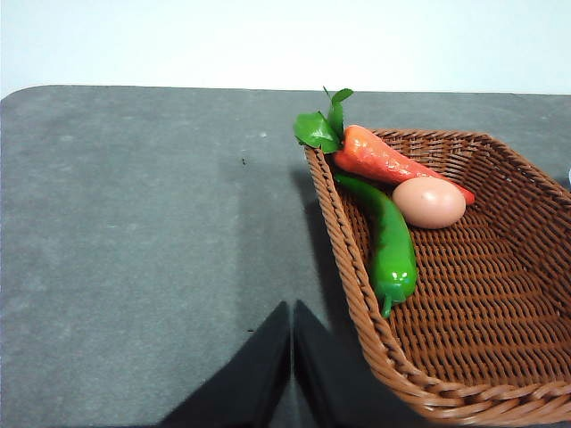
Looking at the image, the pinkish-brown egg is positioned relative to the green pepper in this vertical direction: up.
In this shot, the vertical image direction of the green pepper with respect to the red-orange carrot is down.
